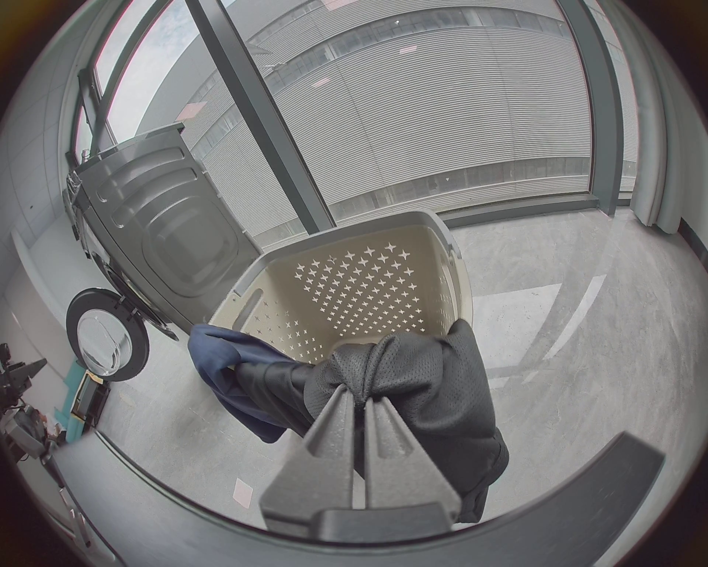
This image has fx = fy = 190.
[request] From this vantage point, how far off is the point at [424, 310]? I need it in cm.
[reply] 41.7
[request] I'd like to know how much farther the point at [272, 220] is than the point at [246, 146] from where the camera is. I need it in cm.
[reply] 29.5
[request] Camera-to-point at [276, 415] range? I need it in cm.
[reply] 21.8
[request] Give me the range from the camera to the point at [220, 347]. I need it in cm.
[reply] 20.2
